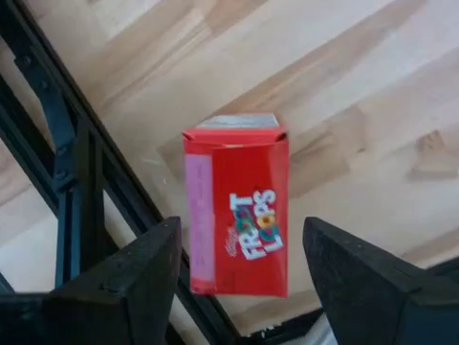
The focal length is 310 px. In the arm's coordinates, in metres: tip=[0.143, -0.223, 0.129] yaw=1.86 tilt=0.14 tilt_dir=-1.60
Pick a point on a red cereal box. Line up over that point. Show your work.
Red cereal box: at (236, 145)
Spot straight below the gripper: (245, 213)
Gap right in the image ≈ -0.004 m
Gap up in the image ≈ 0.027 m
Image right, in the arm's axes = (cos(yaw), sin(yaw)) = (cos(1.86), sin(1.86)) = (-0.285, 0.958)
Image up, in the arm's axes = (-sin(yaw), cos(yaw)) = (-0.958, -0.285)
Move = gap right · image right + gap up · image up = -0.004 · (-0.285, 0.958) + 0.027 · (-0.958, -0.285) = (-0.025, -0.012) m
New position = tip + move = (0.143, -0.223) + (-0.025, -0.012) = (0.118, -0.235) m
Length of the move = √((-0.025)² + (-0.012)²) = 0.028 m
Lined up before moving (within 0.02 m)? 0.028 ≥ 0.02, so no
